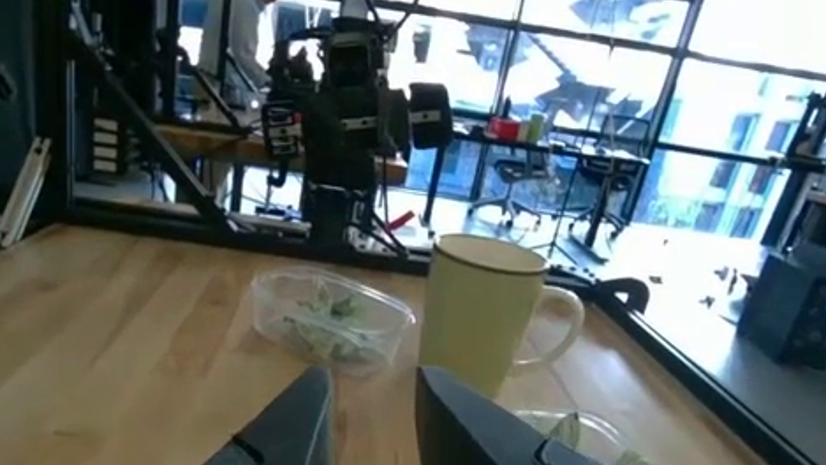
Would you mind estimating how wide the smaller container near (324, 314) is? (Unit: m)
around 0.142 meters
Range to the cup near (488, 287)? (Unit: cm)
around 44.0 centimeters
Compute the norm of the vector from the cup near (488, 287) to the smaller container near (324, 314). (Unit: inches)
around 6.0 inches
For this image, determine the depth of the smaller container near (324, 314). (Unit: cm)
around 52.3 centimeters
